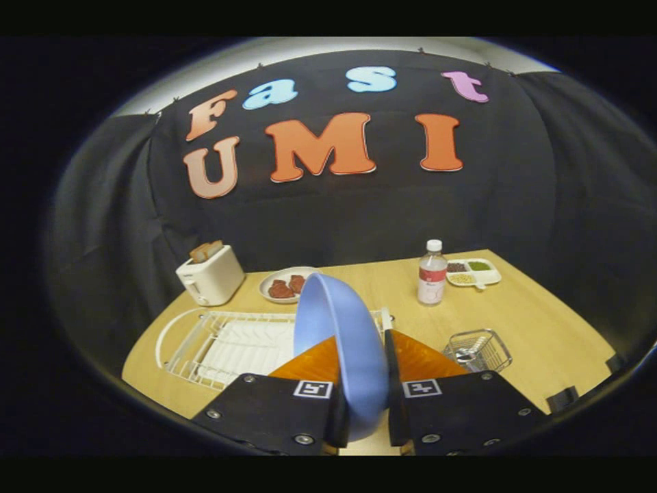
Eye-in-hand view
Seen from the camera, pixel (419,161) lies at a depth of sixty centimetres.
The camera is separated from the white divided snack tray at (473,272) by fifty-one centimetres.
The vector from the white divided snack tray at (473,272) to the white toaster at (211,275) has a length of seventy-two centimetres.
The distance from the camera to the wooden table at (534,322) is twenty-nine centimetres.
Of the two, pixel (171,291) and pixel (458,98), the farther is pixel (171,291).
Between the white toaster at (211,275) and pixel (491,278), the more distant from the lens is the white toaster at (211,275).
Pixel (534,357) lies at a distance from the wooden table at (534,322) of about eleven centimetres.
From pixel (458,98) to pixel (419,161) it is thirty-two centimetres.
